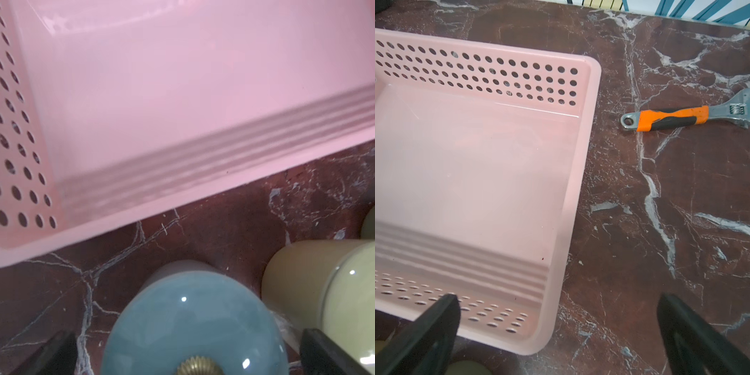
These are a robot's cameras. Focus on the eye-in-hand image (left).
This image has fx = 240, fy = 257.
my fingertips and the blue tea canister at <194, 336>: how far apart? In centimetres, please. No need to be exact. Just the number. 2
